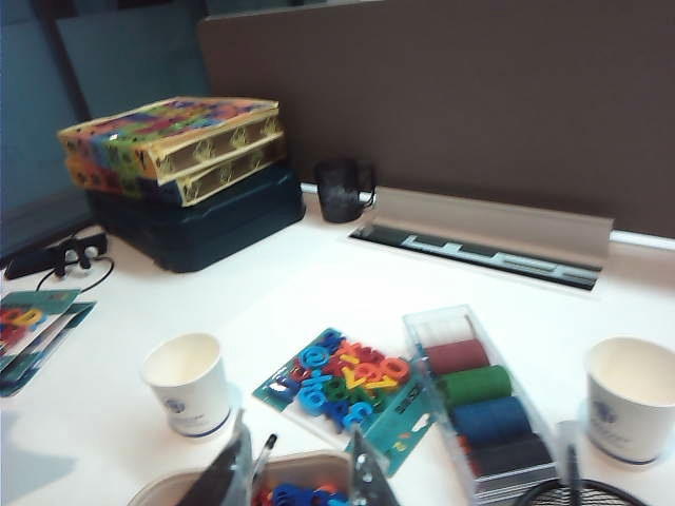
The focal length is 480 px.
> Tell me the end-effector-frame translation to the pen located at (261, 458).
Left 5.9 cm, down 25.0 cm and forward 17.1 cm
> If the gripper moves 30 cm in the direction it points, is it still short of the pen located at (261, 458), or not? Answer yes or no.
No
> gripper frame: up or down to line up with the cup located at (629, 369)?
Down
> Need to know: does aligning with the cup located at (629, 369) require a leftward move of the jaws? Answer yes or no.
No
